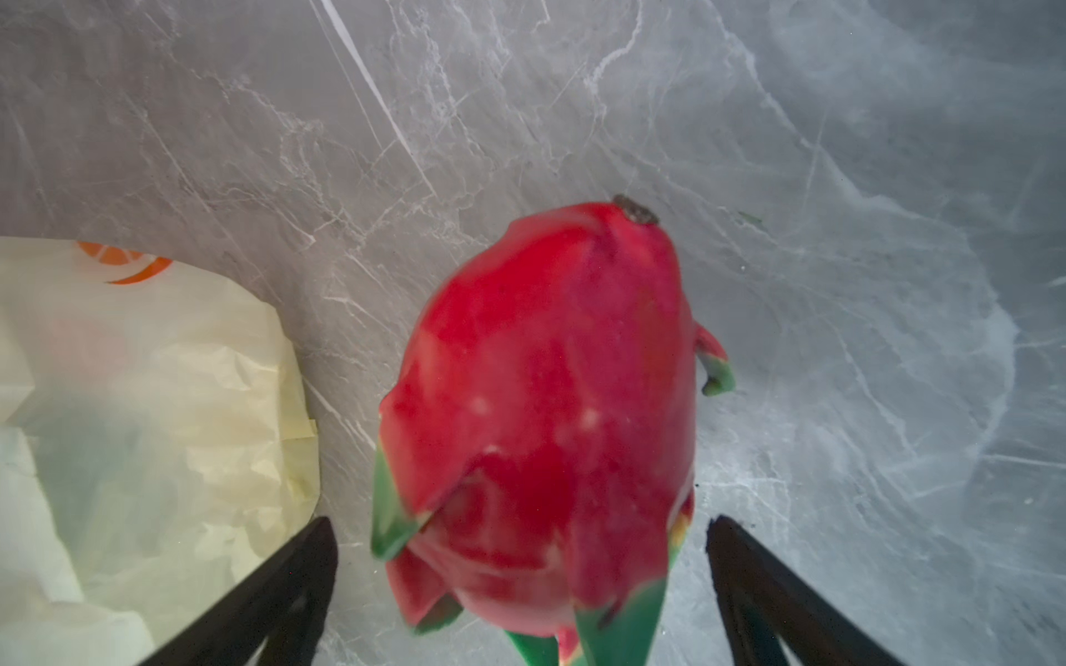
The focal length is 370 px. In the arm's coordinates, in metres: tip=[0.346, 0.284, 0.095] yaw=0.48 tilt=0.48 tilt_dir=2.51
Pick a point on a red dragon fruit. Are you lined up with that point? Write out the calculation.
Red dragon fruit: pixel (538, 445)
Going straight down, the gripper lands at: (517, 535)
Offset right in the picture ~ 0.009 m
Offset up in the picture ~ 0.028 m
Picture right, in the arm's axes = (cos(yaw), sin(yaw)) = (cos(0.48), sin(0.48)) = (0.887, 0.462)
Picture up, in the arm's axes = (-sin(yaw), cos(yaw)) = (-0.462, 0.887)
Move = offset right * picture right + offset up * picture up = 0.009 * (0.887, 0.462) + 0.028 * (-0.462, 0.887) = (-0.005, 0.029) m
Goal = tip + move = (0.346, 0.284) + (-0.005, 0.029) = (0.341, 0.313) m
Length of the move = sqrt((-0.005)**2 + 0.029**2) = 0.029 m
Lined up (within 0.02 m)? 0.029 >= 0.02, so no
